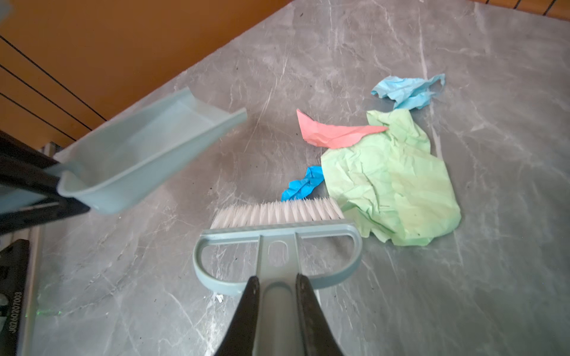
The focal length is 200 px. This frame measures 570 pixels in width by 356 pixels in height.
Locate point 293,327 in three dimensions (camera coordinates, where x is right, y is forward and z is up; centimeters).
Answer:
(0.5, 6.5, -4.7)

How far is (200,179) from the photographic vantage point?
0.264m

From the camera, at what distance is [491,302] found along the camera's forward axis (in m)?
0.143

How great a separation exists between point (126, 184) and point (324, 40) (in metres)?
0.364

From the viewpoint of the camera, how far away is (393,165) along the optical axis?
7.67 inches

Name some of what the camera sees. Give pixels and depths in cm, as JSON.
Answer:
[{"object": "brush", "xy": [278, 236], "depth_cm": 11.2}]

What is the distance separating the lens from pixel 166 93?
390 millimetres

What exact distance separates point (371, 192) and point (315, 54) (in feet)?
0.815

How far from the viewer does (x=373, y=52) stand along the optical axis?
0.303 meters

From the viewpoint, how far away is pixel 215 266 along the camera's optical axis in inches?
8.03

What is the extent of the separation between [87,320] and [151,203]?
0.410ft

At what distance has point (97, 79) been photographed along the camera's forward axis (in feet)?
1.279

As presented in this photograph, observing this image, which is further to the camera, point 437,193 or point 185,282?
point 185,282

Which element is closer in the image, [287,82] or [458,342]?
[458,342]

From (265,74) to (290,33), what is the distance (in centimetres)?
11.4

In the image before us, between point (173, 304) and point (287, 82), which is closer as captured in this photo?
point (173, 304)

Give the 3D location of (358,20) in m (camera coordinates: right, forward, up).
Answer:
(0.142, 0.353, 0.251)

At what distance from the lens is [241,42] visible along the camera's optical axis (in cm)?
41.7
